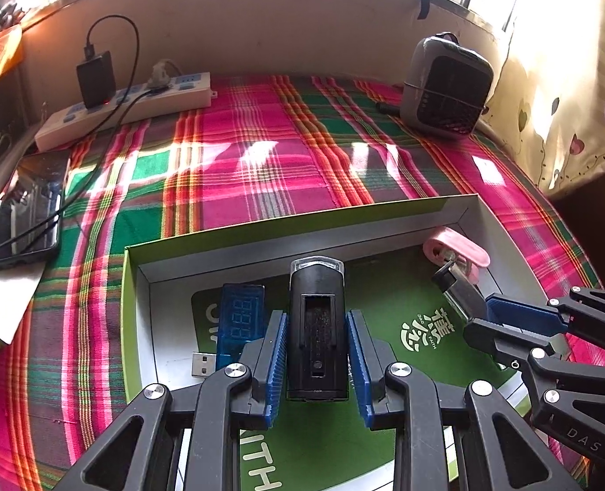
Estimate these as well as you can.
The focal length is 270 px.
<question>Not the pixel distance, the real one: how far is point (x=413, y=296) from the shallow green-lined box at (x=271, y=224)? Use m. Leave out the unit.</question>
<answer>0.099</answer>
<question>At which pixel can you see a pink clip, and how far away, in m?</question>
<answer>(x=455, y=251), 0.158 m</answer>
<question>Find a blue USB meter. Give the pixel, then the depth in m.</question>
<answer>(x=237, y=323), 0.122 m</answer>
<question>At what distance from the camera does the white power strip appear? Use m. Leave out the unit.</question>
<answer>0.248</answer>
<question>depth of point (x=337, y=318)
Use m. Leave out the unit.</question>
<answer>0.113</answer>
